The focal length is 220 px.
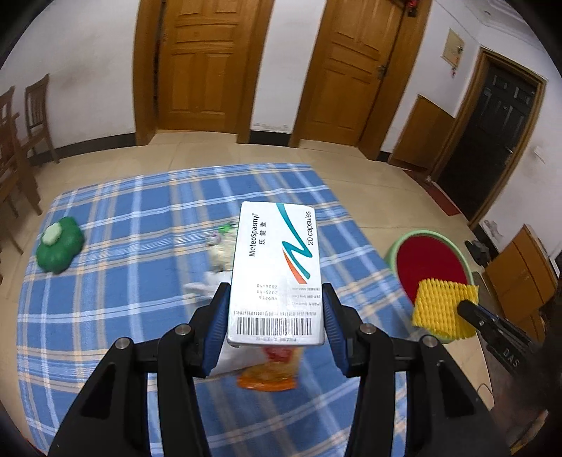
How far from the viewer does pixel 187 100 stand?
1.546 m

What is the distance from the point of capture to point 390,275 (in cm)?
28.4

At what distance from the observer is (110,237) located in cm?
23.7

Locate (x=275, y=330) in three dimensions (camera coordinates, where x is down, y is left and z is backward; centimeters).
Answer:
(4.8, 0.1, -9.8)

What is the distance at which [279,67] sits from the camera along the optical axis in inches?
49.81

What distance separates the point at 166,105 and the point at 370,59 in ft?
6.516

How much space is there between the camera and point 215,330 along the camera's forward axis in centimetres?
8.2

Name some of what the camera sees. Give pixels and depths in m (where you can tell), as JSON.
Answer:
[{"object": "blue plaid table", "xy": [116, 274], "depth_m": 0.206}, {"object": "white medicine box", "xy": [278, 267], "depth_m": 0.117}, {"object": "dark doorway", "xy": [492, 141]}]

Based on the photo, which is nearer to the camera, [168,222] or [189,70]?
[168,222]

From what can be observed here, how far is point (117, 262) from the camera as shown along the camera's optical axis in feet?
0.709

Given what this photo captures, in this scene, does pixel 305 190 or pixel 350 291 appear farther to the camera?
pixel 305 190

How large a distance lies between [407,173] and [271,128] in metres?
1.617

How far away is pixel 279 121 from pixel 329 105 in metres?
0.595

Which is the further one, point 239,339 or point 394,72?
point 394,72

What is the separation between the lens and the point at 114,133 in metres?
1.309

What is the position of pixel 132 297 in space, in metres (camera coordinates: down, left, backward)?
(0.072, 0.164, -0.194)

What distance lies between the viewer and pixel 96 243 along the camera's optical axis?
0.224 meters

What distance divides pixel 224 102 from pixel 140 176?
5.395 feet
